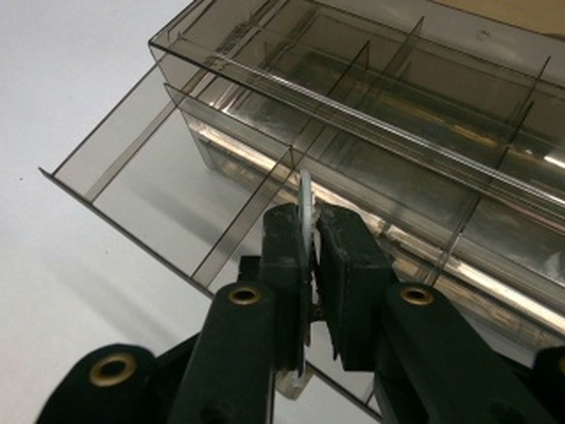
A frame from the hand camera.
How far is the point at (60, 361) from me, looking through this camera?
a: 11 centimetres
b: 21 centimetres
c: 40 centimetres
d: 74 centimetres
b: 21 centimetres
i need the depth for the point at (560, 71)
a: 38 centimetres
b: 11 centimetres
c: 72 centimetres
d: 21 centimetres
d: 21 centimetres
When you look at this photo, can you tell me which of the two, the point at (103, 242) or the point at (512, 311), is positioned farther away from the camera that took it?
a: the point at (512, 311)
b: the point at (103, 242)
b: the point at (103, 242)
